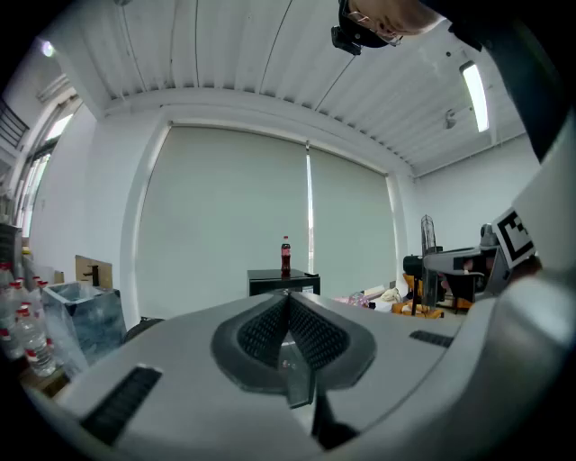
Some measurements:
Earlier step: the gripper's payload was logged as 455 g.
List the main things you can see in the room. Bottles, window blinds, ceiling light, black box-shaped object, fan, bin-like container
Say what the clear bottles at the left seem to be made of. They seem to be made of clear plastic.
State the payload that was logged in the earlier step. The logged payload was 455 g.
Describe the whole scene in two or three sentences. A wide-angle view shows a white room with a ridged ceiling, a lit ceiling lamp and large pale blinds covering the windows. A bottle of dark drink with a red label stands on a black box-shaped object in the middle, with clear bottles and a bin-like container at the left. Grey and black gripper parts fill the foreground, and part of a person's face shows at the top.
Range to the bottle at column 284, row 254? Roughly 0.83 m from the viewpoint.
